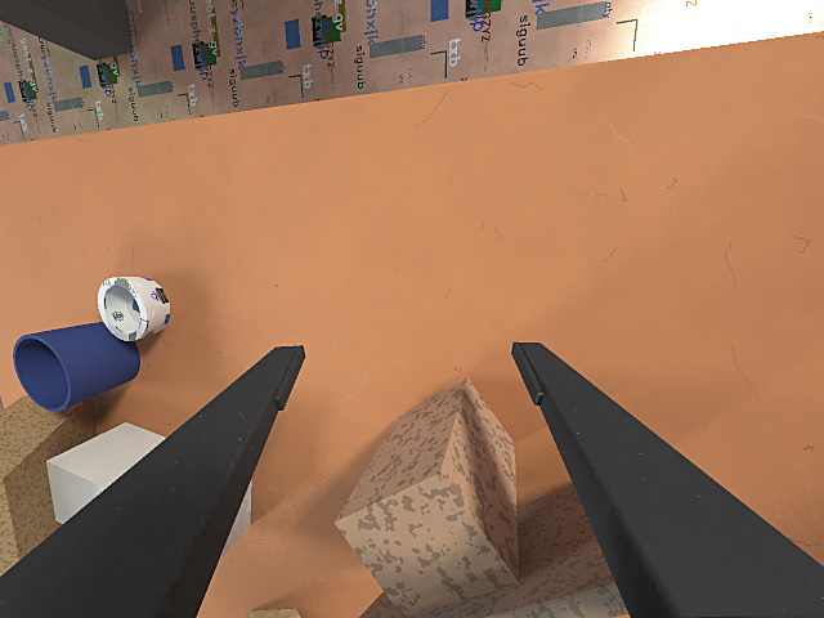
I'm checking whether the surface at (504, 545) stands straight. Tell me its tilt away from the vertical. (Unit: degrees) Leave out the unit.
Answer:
0
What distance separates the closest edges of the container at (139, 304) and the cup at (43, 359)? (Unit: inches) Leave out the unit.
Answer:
0.4
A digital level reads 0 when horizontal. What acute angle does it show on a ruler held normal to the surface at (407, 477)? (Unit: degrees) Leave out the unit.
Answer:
0
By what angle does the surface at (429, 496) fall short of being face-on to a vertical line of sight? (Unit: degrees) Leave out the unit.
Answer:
0
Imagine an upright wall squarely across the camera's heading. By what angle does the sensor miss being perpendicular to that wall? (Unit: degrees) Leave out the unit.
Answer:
20
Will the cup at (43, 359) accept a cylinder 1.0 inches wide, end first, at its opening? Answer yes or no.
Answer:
Yes
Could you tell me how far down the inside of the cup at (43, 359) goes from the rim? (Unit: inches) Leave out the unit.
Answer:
1.3
